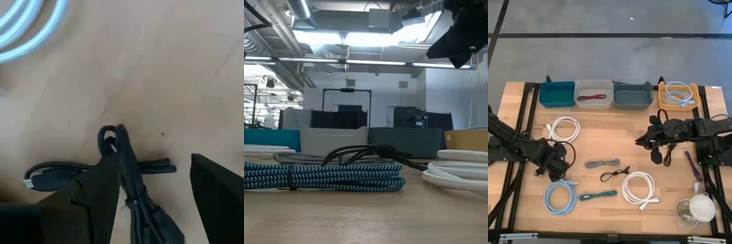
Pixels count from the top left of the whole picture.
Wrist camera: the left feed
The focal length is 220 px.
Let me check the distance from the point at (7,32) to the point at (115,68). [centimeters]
roughly 7.5 centimeters
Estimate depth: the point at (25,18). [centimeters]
roughly 14.4 centimeters
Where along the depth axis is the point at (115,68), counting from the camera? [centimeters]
roughly 15.5 centimeters
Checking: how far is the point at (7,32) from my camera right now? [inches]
roughly 6.0 inches
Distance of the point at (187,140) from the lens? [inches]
roughly 6.2 inches
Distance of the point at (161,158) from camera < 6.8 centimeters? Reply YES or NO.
NO
